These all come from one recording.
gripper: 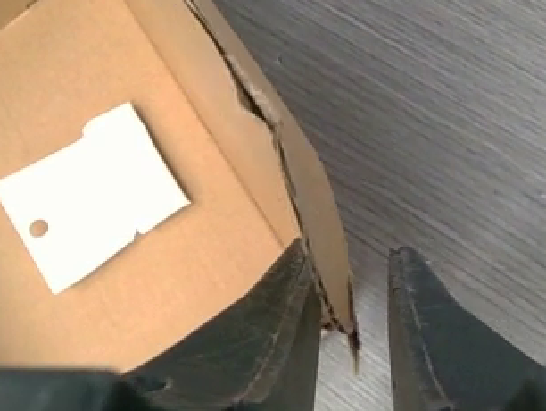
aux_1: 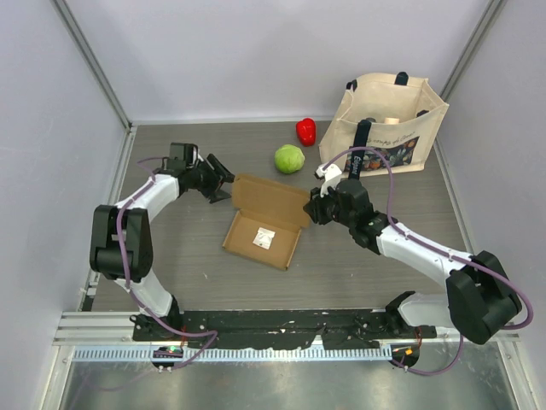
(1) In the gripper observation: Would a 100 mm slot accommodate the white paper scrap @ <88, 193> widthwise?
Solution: Yes.
